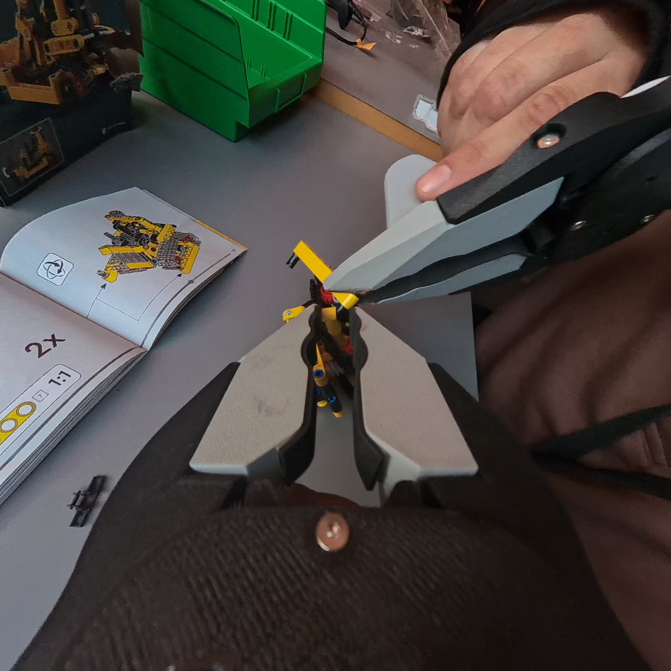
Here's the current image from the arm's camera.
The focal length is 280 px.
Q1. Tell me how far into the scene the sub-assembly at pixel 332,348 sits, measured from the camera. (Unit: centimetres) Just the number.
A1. 14.8

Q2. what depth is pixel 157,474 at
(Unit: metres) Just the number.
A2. 0.062

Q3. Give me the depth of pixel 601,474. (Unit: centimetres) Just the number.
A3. 17.7

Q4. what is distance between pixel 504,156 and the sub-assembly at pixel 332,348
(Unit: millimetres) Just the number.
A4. 108

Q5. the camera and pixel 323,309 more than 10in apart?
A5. no

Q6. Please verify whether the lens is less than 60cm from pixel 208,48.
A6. yes

